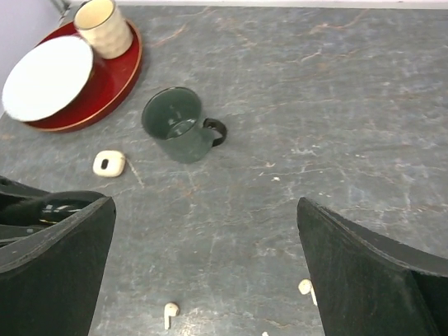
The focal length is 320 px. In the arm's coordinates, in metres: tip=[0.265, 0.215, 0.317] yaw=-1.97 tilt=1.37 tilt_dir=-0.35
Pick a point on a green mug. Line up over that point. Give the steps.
Green mug: pixel (175, 120)
Where the gripper would land: (272, 286)
Error right in the image ≈ -0.124 m
Error up in the image ≈ 0.250 m
Image right, in the arm's axes = (cos(yaw), sin(yaw)) = (cos(-1.97), sin(-1.97)) = (-0.389, -0.921)
Image up, in the arm's axes = (-sin(yaw), cos(yaw)) = (0.921, -0.389)
Move = error right * image right + error up * image up = -0.124 * (-0.389, -0.921) + 0.250 * (0.921, -0.389) = (0.278, 0.017) m
New position = tip + move = (0.265, 0.215) + (0.278, 0.017) = (0.543, 0.232) m
Length of the move = sqrt(0.278^2 + 0.017^2) = 0.279 m
Lined up already (within 0.02 m)? 0.279 >= 0.02, so no
